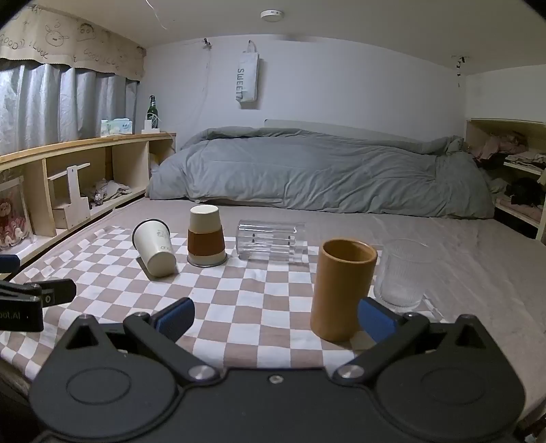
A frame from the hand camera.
**Suppose the white cup at [150, 234] is moved to where the tan cup at [345, 266] now sits. Which way does it go in the image, left or right?**
right

**After a left-right flip of the image, is the white cup at [150, 234] to the right or left of the tan cup at [345, 266]?**
right

